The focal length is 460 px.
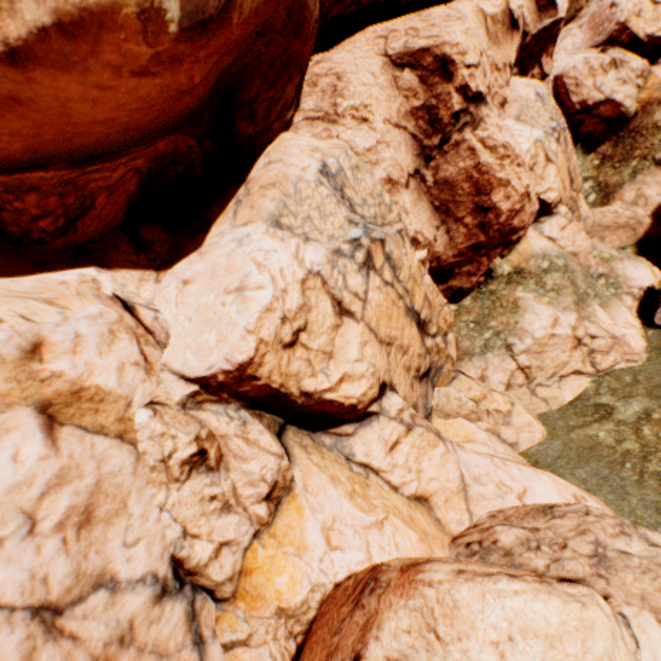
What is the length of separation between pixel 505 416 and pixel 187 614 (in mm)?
10188

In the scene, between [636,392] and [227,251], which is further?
[636,392]

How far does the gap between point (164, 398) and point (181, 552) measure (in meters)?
2.54

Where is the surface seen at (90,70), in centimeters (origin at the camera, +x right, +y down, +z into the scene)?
(-293, -314, 591)

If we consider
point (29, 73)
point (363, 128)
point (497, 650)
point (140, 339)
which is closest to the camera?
point (497, 650)

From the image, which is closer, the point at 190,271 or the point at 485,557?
the point at 485,557

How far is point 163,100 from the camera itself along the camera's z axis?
7.24 m

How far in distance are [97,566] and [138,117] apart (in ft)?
21.2

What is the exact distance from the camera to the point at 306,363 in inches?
327

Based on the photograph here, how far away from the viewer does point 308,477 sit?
8347 mm

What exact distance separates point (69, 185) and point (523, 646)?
29.3 feet

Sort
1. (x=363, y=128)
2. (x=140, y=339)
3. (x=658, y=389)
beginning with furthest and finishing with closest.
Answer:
(x=658, y=389), (x=363, y=128), (x=140, y=339)

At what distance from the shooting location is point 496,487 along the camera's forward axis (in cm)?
982

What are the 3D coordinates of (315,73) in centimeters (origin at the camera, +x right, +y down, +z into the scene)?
(-39, -677, 1279)

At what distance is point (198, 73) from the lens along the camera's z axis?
7297 mm

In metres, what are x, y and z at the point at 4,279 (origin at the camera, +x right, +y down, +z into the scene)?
(-5.19, -0.77, 7.45)

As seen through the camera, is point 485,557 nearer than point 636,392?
Yes

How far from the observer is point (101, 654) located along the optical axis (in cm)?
537

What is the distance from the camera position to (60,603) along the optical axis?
522 centimetres

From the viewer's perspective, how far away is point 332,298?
8796 millimetres

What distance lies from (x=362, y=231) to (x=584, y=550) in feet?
23.7

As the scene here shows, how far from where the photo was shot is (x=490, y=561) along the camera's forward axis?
7827 millimetres

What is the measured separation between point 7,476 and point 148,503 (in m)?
2.16
